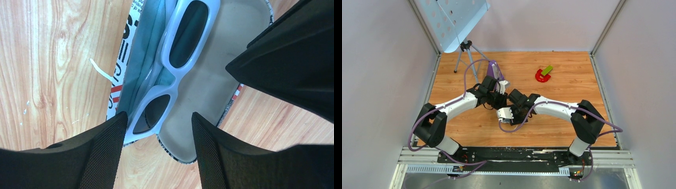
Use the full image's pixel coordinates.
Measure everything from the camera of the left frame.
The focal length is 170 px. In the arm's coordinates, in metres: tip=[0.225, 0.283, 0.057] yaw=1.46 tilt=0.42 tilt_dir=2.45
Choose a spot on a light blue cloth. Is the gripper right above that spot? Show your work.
Light blue cloth: pixel (146, 47)
Where the gripper would land: (157, 113)
Gap right in the image ≈ -0.008 m
Gap up in the image ≈ 0.061 m
Image right, in the arm's axes = (cos(yaw), sin(yaw)) = (cos(1.46), sin(1.46)) = (0.111, 0.994)
Image up, in the arm's axes = (-sin(yaw), cos(yaw)) = (-0.994, 0.111)
Move = gap right · image right + gap up · image up = -0.008 · (0.111, 0.994) + 0.061 · (-0.994, 0.111) = (-0.062, -0.001) m
Goal = tip + move = (0.225, 0.283) + (-0.062, -0.001) = (0.163, 0.282) m
Length of the move = √((-0.062)² + (-0.001)²) = 0.062 m
Lined up (within 0.02 m)? 0.062 ≥ 0.02, so no
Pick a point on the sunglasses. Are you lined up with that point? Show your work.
Sunglasses: pixel (173, 78)
Where the gripper would land: (157, 113)
Gap right in the image ≈ 0.015 m
Gap up in the image ≈ 0.032 m
Image right, in the arm's axes = (cos(yaw), sin(yaw)) = (cos(1.46), sin(1.46)) = (0.111, 0.994)
Image up, in the arm's axes = (-sin(yaw), cos(yaw)) = (-0.994, 0.111)
Move = gap right · image right + gap up · image up = 0.015 · (0.111, 0.994) + 0.032 · (-0.994, 0.111) = (-0.030, 0.018) m
Goal = tip + move = (0.225, 0.283) + (-0.030, 0.018) = (0.195, 0.301) m
Length of the move = √((-0.030)² + 0.018²) = 0.035 m
Lined up (within 0.02 m)? 0.035 ≥ 0.02, so no
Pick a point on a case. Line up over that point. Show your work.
Case: pixel (205, 78)
Where the gripper would land: (157, 113)
Gap right in the image ≈ 0.041 m
Gap up in the image ≈ 0.031 m
Image right, in the arm's axes = (cos(yaw), sin(yaw)) = (cos(1.46), sin(1.46)) = (0.111, 0.994)
Image up, in the arm's axes = (-sin(yaw), cos(yaw)) = (-0.994, 0.111)
Move = gap right · image right + gap up · image up = 0.041 · (0.111, 0.994) + 0.031 · (-0.994, 0.111) = (-0.026, 0.044) m
Goal = tip + move = (0.225, 0.283) + (-0.026, 0.044) = (0.199, 0.327) m
Length of the move = √((-0.026)² + 0.044²) = 0.051 m
Already lined up (within 0.02 m)? 0.051 ≥ 0.02, so no
